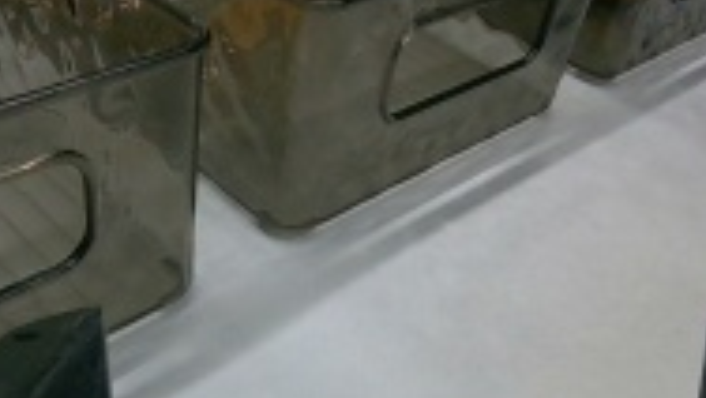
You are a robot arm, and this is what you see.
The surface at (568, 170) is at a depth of 30.7cm.
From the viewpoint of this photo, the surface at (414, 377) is 21.4cm away.
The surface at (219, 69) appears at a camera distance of 23.7cm.
